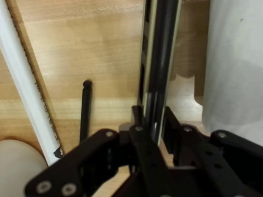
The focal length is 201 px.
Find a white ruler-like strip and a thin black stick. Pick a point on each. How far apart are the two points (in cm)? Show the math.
White ruler-like strip: pixel (22, 79), depth ~ 20.1 cm
Thin black stick: pixel (86, 109), depth ~ 21.1 cm
Offset across the image ~ 6.9 cm
Depth offset = 21.1 - 20.1 = 1.0 cm
Distance = sqrt(offset across the image**2 + depth offset**2) = sqrt(6.9**2 + 1.0**2) = 7.0 cm
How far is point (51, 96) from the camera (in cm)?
22.3
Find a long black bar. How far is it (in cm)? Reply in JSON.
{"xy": [159, 63], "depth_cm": 12.6}
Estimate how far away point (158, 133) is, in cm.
15.2
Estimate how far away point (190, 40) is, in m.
0.166
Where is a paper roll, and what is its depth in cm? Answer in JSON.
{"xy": [249, 73], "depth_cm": 11.5}
